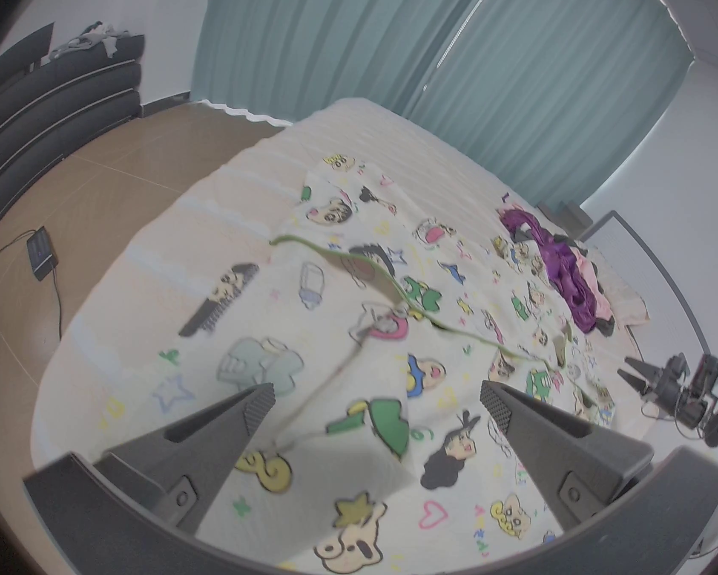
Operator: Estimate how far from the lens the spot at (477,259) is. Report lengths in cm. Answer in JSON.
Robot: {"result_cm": 29.5}
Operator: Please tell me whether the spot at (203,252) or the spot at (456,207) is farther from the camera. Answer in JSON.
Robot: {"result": "spot at (456,207)"}
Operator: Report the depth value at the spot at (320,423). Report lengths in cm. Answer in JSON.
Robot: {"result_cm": 10.3}
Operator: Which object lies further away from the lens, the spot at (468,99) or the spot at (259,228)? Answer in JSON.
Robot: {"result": "spot at (468,99)"}
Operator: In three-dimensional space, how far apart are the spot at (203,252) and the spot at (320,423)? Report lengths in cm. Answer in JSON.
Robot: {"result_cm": 15.0}
